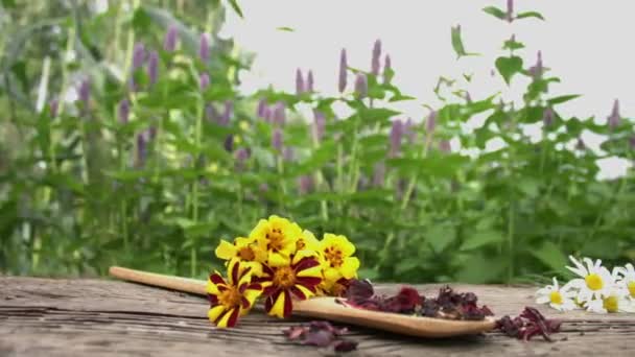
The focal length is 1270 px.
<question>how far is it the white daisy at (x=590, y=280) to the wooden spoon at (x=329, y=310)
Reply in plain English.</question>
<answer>The wooden spoon at (x=329, y=310) lies at a distance from the white daisy at (x=590, y=280) of about 23.3 centimetres.</answer>
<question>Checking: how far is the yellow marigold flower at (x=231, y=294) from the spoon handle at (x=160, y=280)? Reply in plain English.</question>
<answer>The straight-line distance between the yellow marigold flower at (x=231, y=294) and the spoon handle at (x=160, y=280) is 17.5 centimetres.</answer>
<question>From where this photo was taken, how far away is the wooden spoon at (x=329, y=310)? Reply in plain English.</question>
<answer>The wooden spoon at (x=329, y=310) appears at a camera distance of 75.1 centimetres.</answer>
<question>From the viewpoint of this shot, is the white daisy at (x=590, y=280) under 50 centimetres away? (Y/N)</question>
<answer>N</answer>
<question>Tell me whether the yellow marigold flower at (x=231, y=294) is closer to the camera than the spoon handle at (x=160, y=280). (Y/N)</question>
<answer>Y</answer>
